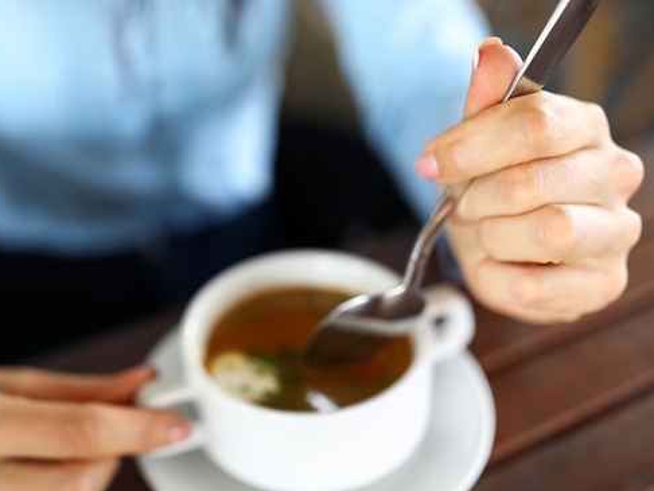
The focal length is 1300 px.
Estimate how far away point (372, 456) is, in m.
0.586
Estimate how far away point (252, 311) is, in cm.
65.3
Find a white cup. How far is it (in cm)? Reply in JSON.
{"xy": [310, 433], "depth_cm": 56.9}
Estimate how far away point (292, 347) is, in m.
0.635
